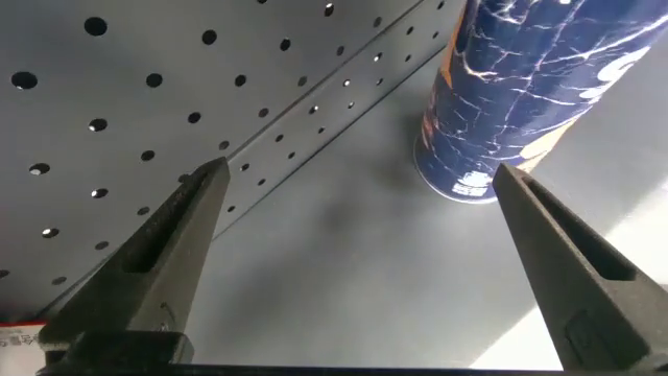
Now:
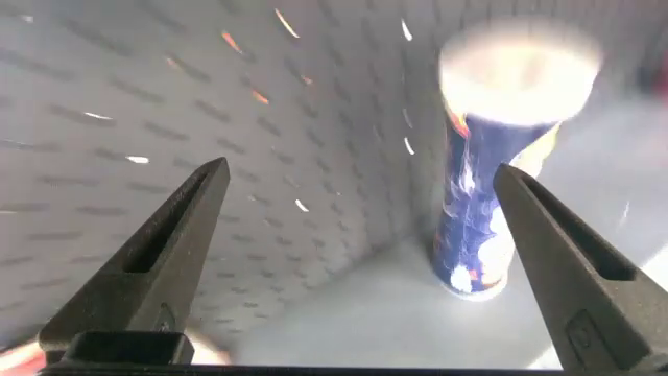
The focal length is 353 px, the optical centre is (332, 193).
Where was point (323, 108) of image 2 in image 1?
out of view
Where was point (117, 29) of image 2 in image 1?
out of view
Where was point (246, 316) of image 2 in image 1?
hidden
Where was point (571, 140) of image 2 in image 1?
out of view
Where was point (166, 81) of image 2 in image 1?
out of view
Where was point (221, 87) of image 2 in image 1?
out of view
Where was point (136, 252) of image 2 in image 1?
on the gripper
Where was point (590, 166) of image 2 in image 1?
out of view
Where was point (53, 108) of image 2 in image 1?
out of view
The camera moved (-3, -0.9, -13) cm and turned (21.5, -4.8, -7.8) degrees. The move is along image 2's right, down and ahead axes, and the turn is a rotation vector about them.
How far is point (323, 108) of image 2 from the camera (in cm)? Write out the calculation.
In image 1: out of view, so can't triangulate
Depth ≈ 21.0 cm
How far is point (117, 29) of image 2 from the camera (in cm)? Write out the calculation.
In image 1: out of view, so can't triangulate
Depth ≈ 13.6 cm
